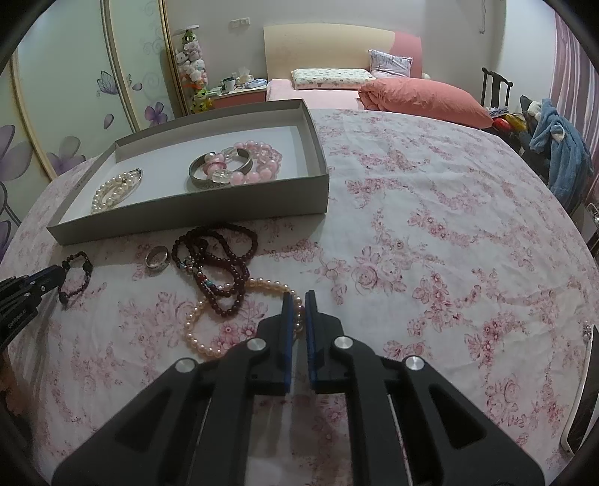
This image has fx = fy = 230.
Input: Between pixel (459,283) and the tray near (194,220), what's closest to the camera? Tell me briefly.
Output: Pixel (459,283), I think.
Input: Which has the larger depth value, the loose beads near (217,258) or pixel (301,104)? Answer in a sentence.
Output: That would be pixel (301,104).
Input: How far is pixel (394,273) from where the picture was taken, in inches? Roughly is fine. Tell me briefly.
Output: Estimated at 5 in.
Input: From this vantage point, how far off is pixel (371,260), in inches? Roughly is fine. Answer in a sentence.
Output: It's about 6 in away.
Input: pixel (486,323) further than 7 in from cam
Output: Nope
